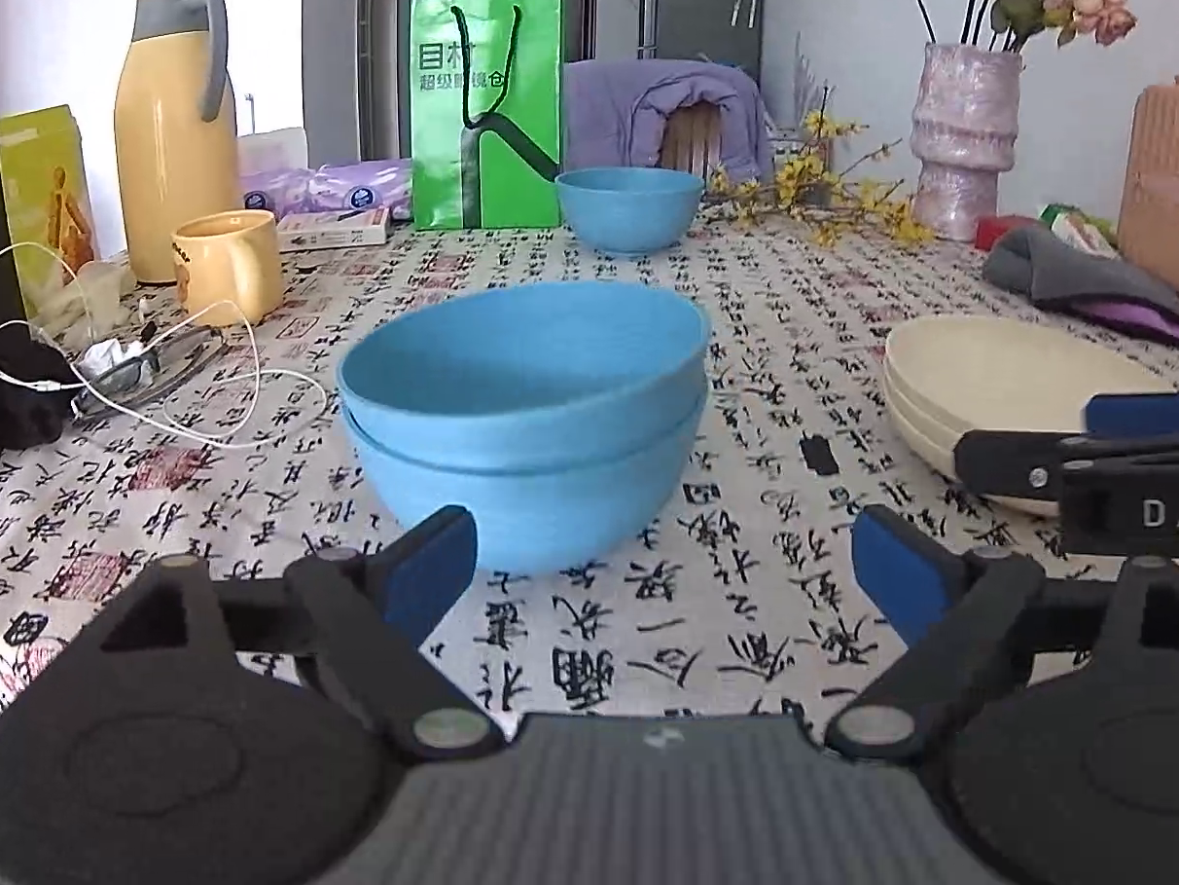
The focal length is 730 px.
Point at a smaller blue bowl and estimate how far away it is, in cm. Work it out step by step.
Location: (618, 208)
Endpoints: (561, 211), (696, 211)
Apparent size = 696 - 561 = 135 px
Actual size ≈ 12.8 cm
Distance = focal length · actual size / apparent size = 730 · 12.8 / 135 = 69.2 cm
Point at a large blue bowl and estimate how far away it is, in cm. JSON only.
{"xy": [537, 521], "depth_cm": 23.2}
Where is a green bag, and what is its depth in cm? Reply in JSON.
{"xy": [482, 51], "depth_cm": 72.9}
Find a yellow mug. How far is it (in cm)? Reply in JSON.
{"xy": [229, 253], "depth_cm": 48.2}
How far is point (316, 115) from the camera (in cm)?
277.8
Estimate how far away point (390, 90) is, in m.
4.007
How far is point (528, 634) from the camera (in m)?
0.249
